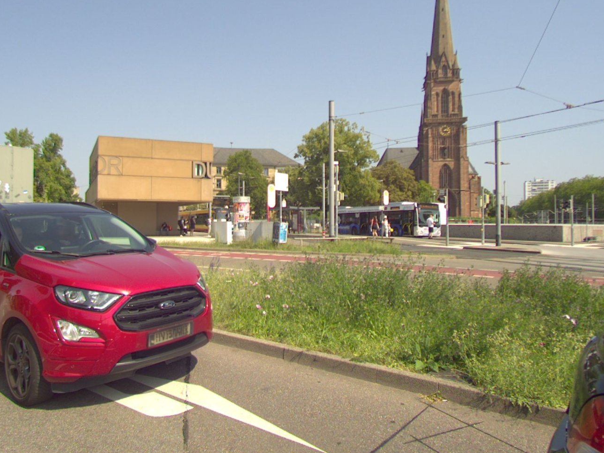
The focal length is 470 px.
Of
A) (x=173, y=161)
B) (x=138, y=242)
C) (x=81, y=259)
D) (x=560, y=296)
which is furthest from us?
(x=173, y=161)

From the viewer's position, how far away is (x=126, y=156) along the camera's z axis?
34.3 metres

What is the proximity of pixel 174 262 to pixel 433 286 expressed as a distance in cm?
395

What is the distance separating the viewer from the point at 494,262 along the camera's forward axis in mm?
18842

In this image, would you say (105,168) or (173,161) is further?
(173,161)

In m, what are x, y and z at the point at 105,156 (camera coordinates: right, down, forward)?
(-14.86, -5.15, 33.54)

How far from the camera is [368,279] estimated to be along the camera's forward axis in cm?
677

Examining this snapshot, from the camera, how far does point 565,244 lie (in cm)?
3766

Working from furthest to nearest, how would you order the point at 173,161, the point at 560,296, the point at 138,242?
1. the point at 173,161
2. the point at 560,296
3. the point at 138,242

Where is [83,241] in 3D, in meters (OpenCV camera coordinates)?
(-2.58, 0.18, 5.24)

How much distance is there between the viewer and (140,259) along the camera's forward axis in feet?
13.2

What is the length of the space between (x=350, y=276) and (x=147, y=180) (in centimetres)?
3155

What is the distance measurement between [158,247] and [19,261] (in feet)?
4.42

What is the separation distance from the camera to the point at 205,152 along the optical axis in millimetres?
37264

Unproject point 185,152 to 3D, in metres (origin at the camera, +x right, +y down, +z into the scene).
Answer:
(-9.41, -5.83, 36.45)

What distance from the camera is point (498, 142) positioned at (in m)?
28.7

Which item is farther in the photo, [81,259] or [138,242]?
[138,242]

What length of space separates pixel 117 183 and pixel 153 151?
3719 mm

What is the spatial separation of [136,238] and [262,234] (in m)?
17.5

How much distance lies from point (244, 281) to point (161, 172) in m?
29.5

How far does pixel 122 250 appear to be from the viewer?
4.39 metres

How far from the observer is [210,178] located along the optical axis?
37501 mm

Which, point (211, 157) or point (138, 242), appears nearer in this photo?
point (138, 242)
